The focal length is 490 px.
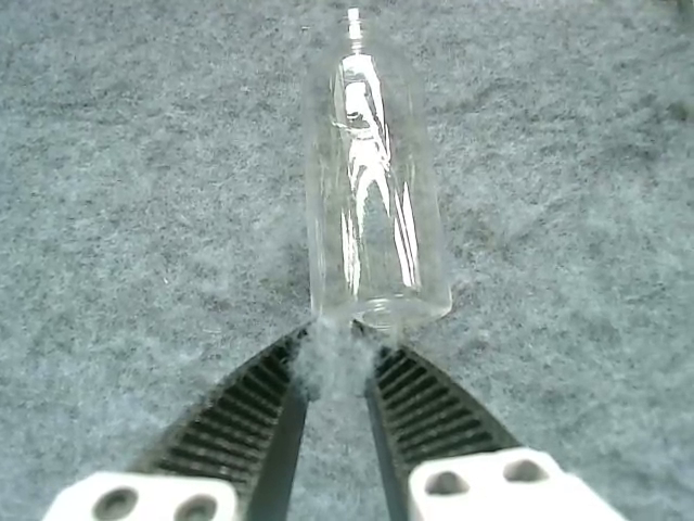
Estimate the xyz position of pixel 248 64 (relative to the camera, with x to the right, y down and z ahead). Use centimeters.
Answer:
(-4.1, -8.3, 20.8)

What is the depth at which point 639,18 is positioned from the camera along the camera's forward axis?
7.84 inches

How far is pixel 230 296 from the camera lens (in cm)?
17.6

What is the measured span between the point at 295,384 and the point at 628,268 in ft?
0.403

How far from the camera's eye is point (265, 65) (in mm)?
207

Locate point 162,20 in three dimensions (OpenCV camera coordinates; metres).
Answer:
(-0.083, -0.108, 0.221)

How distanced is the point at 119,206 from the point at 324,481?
127 mm

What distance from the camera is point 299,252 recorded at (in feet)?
0.587

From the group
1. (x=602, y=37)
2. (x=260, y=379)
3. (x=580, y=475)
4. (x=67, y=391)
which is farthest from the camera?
(x=602, y=37)

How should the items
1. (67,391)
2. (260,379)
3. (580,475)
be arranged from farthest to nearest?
(67,391)
(580,475)
(260,379)

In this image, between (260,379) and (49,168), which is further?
(49,168)

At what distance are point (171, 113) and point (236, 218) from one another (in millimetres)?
58

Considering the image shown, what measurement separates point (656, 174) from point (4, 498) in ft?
0.821

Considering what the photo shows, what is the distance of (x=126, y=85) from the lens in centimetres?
21.0

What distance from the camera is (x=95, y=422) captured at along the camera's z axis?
165mm

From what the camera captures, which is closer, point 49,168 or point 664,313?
point 664,313

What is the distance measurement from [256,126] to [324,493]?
5.41 inches

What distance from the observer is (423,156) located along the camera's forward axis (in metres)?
0.187

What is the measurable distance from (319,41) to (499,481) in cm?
18.7

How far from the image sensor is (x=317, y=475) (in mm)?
155

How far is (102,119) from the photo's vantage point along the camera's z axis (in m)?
0.206

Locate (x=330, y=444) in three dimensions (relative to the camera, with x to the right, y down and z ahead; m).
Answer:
(-0.005, 0.059, 0.157)

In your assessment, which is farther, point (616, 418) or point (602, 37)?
point (602, 37)
